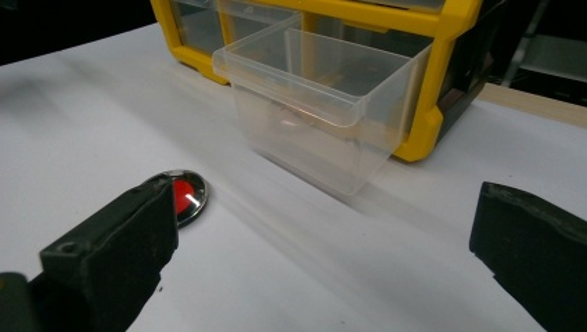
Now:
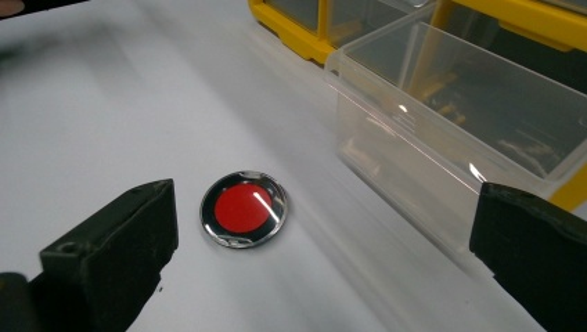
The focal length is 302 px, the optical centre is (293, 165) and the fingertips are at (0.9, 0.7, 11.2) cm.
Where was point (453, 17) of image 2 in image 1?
[319, 26]
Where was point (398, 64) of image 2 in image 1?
[284, 63]
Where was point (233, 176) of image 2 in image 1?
[159, 176]
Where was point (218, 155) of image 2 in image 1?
[144, 164]
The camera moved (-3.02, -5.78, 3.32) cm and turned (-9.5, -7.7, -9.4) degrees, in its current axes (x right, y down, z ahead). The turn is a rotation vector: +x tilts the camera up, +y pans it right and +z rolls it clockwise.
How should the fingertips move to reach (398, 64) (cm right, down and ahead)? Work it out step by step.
Same point in image 1: (284, 63)
Lens distortion: small
Without the rotation = (284, 63) rotated by (9.5, 7.7, 9.4) degrees = (348, 6)
Parallax in y = 6 - 64 = -58 px
Pixels from centre = 6 - 165 = -159 px
Depth = (focal length * move down - pixels from centre * move ahead) / parallax = (302 * (-5.78) - (-159) * 3.32) / (-58) = (-1745.56 - (-527.88)) / (-58) = -1217.68 / (-58) = 21.0 cm
Right of the camera = (x - centre x) * depth / focal length = (398 - 293) * 21.0 / 302 = 7.3 cm
Down from the camera = (y - centre y) * depth / focal length = (64 - 165) * 21.0 / 302 = -7.0 cm
From the fingertips = (right, down, depth) - fingertips = (7.3, -7.0, 21.0) - (0.9, 0.7, 11.2) = (6.4, -7.7, 9.8) cm
Between the fingers? no
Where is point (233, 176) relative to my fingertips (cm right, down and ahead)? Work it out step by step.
Same point in image 1: (159, 176)
Lens distortion: small
Without the rotation = (159, 176) rotated by (9.5, 7.7, 9.4) degrees = (208, 108)
Parallax in y = 108 - 176 = -68 px
Pixels from centre = 108 - 165 = -57 px
Depth = (focal length * move down - pixels from centre * move ahead) / parallax = (302 * (-5.78) - (-57) * 3.32) / (-68) = (-1745.56 - (-189.24)) / (-68) = -1556.32 / (-68) = 22.9 cm
Right of the camera = (x - centre x) * depth / focal length = (233 - 293) * 22.9 / 302 = -4.5 cm
Down from the camera = (y - centre y) * depth / focal length = (176 - 165) * 22.9 / 302 = 0.8 cm
From the fingertips = (right, down, depth) - fingertips = (-4.5, 0.8, 22.9) - (0.9, 0.7, 11.2) = (-5.4, 0.1, 11.7) cm
Between the fingers? no
